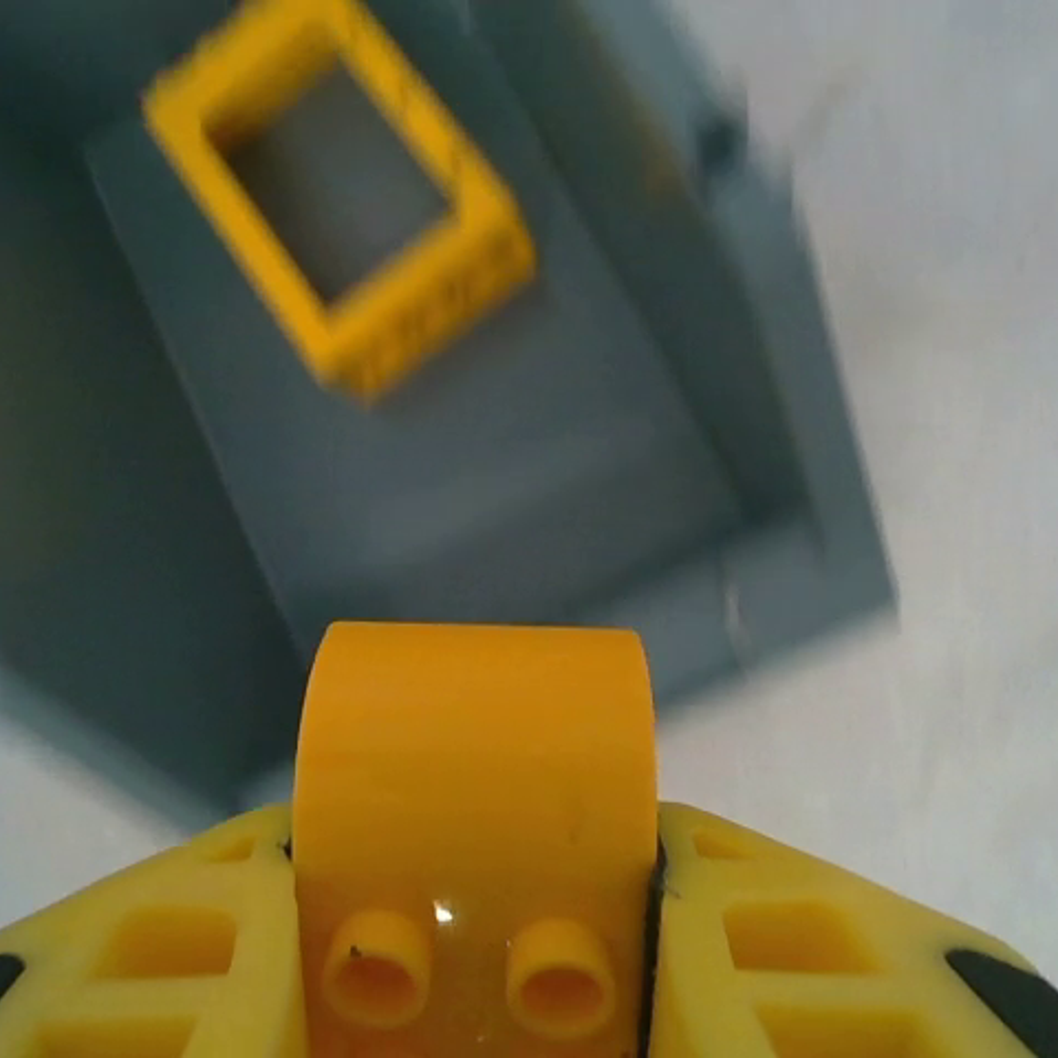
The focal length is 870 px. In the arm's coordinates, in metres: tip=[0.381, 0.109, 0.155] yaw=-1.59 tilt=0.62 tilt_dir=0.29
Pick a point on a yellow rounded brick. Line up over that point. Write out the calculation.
Yellow rounded brick: at (474, 750)
Spot straight below the gripper: (477, 858)
Error right in the image ≈ 0.005 m
Error up in the image ≈ 0.014 m
Image right, in the arm's axes = (cos(yaw), sin(yaw)) = (cos(-1.59), sin(-1.59)) = (-0.019, -1.000)
Image up, in the arm's axes = (-sin(yaw), cos(yaw)) = (1.000, -0.019)
Move = error right · image right + error up · image up = 0.005 · (-0.019, -1.000) + 0.014 · (1.000, -0.019) = (0.014, -0.005) m
Target = tip + move = (0.381, 0.109) + (0.014, -0.005) = (0.395, 0.104) m
Distance to move = √(0.014² + (-0.005)²) = 0.015 m
Lined up before the move (within 0.02 m)? 0.015 < 0.02, so yes
